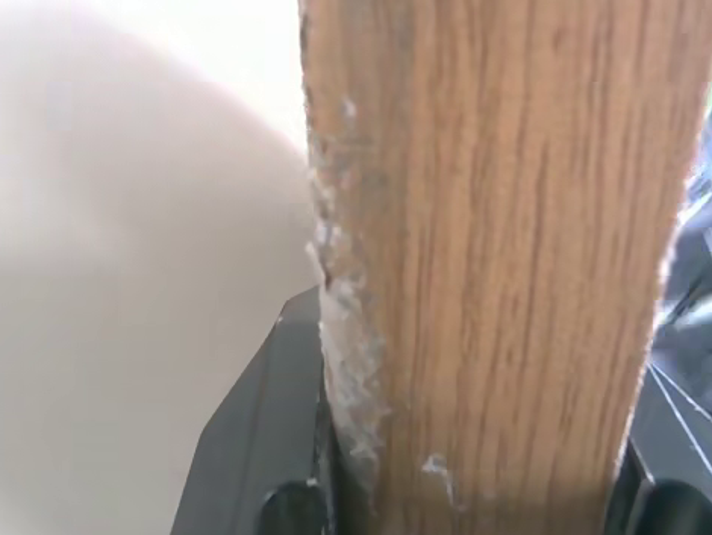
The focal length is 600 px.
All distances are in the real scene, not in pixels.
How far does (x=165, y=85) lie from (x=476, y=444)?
0.114 metres

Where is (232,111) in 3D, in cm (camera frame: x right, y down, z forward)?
(-3.0, -3.9, 14.7)

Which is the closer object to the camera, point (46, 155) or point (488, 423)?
point (488, 423)

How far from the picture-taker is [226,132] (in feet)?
0.470

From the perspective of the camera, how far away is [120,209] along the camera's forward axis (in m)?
0.120

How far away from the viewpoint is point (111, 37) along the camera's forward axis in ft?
0.429

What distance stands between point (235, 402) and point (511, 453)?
0.096 feet

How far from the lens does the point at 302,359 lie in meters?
0.069

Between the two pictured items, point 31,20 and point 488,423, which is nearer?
point 488,423

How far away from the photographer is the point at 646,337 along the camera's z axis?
0.175 feet

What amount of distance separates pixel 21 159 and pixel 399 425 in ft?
0.309

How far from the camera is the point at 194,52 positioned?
144 millimetres

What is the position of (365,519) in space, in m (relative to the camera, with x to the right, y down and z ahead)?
(0.001, 0.026, 0.062)

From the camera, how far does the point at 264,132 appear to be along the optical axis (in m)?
0.151

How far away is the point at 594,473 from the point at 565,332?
0.016 metres

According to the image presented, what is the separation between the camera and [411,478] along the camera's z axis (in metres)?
0.057

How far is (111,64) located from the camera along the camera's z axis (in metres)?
0.129

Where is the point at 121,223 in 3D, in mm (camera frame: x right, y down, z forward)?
(-47, -9, 119)
